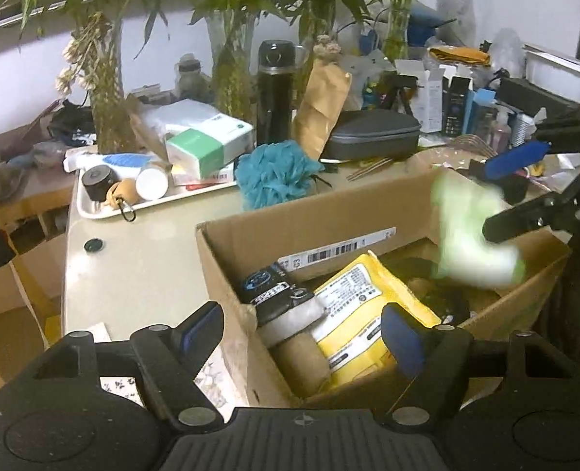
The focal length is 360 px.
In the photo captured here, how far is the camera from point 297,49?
547 mm

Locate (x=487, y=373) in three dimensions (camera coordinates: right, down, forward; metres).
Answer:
(0.054, 0.039, 0.084)

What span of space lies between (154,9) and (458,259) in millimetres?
670

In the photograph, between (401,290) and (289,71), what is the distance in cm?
44.0

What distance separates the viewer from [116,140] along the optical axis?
0.627 meters

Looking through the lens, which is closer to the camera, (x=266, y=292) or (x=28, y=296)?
(x=266, y=292)

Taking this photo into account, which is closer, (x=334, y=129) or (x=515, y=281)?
(x=515, y=281)

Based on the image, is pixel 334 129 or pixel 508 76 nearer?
pixel 334 129

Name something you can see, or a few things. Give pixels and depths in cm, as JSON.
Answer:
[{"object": "teal bath pouf", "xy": [274, 180], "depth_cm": 50.8}, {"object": "tan roll", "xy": [300, 357], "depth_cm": 22.9}, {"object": "black pack", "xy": [274, 289], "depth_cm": 25.3}, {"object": "black flask", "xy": [276, 90], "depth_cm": 57.0}, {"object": "beige table", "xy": [135, 262], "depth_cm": 46.1}, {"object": "yellow pack", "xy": [365, 306], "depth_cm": 24.6}]

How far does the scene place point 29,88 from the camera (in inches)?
34.43

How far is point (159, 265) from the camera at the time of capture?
0.459 metres

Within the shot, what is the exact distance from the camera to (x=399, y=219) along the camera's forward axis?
0.344 m

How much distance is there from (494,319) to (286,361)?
138 mm

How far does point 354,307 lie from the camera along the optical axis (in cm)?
24.8

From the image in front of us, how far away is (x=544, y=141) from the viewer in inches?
8.73

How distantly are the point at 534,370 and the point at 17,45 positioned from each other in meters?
1.322

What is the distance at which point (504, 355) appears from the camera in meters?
0.081

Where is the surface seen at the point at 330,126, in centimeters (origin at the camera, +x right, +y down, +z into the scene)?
(7.3, -19.8, 63.6)
